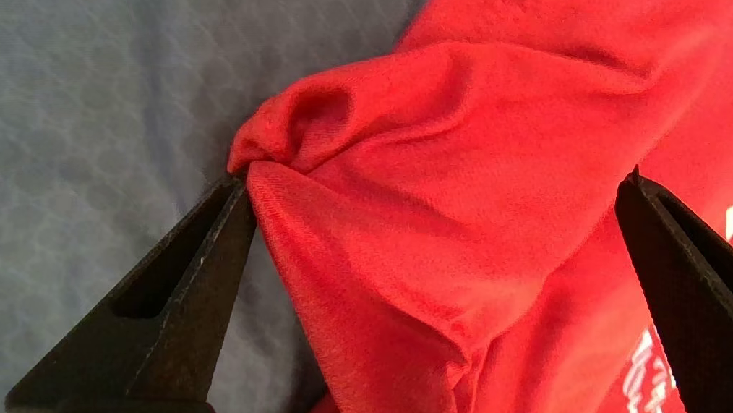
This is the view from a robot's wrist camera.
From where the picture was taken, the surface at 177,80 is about 10.7cm away.
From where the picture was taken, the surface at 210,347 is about 9.2cm away.
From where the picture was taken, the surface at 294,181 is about 10.8cm away.
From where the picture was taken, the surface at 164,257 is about 8.7cm away.
